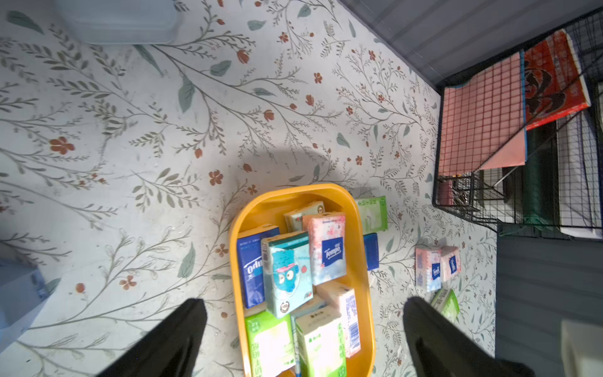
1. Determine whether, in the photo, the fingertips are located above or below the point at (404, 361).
above
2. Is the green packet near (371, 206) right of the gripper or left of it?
right
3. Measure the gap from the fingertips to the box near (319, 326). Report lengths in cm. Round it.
17
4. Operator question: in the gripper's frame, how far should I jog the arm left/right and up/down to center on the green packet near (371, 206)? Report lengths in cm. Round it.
right by 11, down by 8
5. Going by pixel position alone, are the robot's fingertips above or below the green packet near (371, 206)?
below
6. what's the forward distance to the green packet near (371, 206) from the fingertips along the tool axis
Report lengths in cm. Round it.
22
